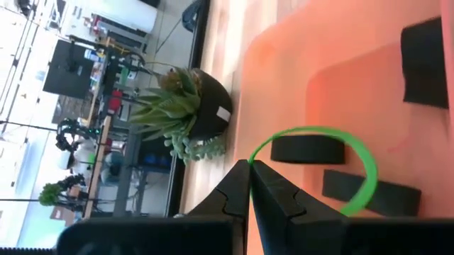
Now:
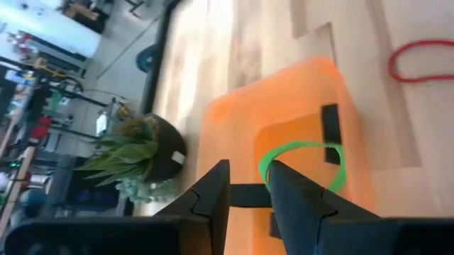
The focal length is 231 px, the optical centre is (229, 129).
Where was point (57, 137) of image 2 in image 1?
[128, 107]
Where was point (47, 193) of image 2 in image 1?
[124, 156]
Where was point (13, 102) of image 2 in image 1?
[92, 78]
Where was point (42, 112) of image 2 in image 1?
[115, 86]
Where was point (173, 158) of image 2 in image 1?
[218, 114]
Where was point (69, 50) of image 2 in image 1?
[131, 27]
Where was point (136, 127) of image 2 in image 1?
[178, 82]
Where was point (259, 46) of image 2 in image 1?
out of view
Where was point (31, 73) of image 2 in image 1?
[103, 51]
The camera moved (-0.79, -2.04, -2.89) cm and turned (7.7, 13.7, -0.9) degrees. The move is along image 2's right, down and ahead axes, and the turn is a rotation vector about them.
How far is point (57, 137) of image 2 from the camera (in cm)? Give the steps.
Match in image 1: (128, 107)
Lens distortion: small
Corrected for the turn = (128, 107) rotated by (-7.7, -13.7, 0.9) degrees = (54, 135)
Disparity in x = 54 - 57 = -3 px, too small to triangulate
Estimated depth: about 447.9 cm
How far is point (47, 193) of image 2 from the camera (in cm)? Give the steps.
Match in image 1: (124, 156)
Lens distortion: small
Corrected for the turn = (124, 156) rotated by (-7.7, -13.7, 0.9) degrees = (42, 193)
Disparity in x = 42 - 47 = -5 px, too small to triangulate
Estimated depth: about 239.1 cm
